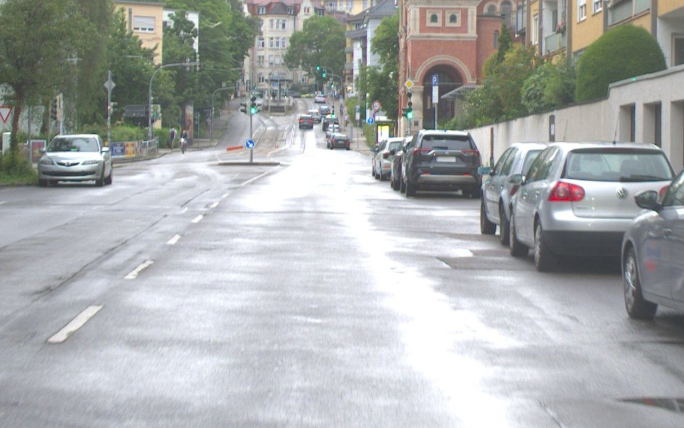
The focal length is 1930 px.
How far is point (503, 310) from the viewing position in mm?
16034

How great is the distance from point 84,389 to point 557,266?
11039mm

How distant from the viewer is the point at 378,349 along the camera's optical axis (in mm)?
12982

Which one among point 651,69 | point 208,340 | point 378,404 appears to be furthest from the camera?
point 651,69

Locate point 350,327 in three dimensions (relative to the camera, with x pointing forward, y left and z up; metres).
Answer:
(14.67, -0.06, -0.85)

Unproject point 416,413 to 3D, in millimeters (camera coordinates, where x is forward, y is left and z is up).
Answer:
(10291, -394, -1048)

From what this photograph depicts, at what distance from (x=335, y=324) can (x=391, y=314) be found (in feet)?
3.37

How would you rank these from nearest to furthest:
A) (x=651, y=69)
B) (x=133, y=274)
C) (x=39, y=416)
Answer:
(x=39, y=416) < (x=133, y=274) < (x=651, y=69)

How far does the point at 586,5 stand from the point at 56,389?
6683cm

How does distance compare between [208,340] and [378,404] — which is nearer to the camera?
[378,404]

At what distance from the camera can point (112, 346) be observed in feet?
42.4

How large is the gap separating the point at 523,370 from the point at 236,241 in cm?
1219

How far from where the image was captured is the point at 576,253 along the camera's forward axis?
2144 cm

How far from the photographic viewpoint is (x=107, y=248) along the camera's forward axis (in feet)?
72.8

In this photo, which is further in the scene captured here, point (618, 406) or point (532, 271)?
point (532, 271)

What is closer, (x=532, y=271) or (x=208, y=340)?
(x=208, y=340)

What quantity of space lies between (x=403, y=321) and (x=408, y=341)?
1560 mm

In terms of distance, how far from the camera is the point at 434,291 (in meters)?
17.7

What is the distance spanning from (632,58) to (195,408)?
43.2 metres

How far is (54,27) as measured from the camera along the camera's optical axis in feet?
177

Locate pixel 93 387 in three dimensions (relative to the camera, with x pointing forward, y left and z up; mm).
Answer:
(10946, 1406, -974)

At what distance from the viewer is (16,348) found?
1256 centimetres

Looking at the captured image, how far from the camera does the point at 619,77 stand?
52350mm
